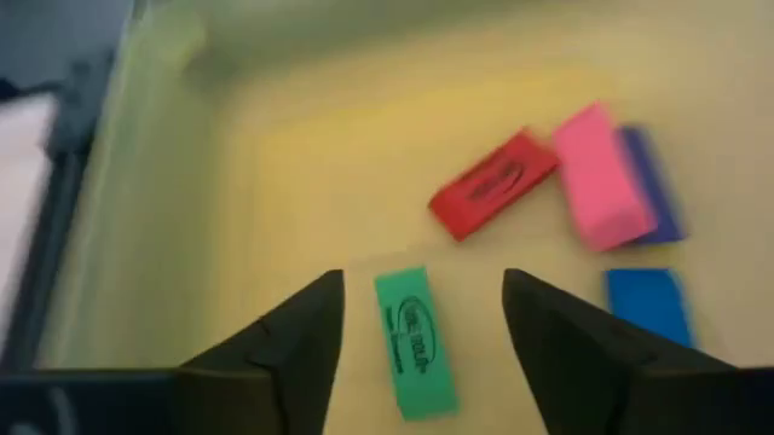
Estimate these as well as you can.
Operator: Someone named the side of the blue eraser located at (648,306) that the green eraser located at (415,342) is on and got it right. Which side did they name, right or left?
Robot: Left
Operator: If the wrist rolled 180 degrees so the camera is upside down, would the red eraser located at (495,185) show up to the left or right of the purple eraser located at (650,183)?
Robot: Right
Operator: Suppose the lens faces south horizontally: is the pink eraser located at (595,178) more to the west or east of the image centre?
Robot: West
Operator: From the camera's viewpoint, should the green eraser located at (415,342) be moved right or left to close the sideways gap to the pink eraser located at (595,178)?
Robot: Right
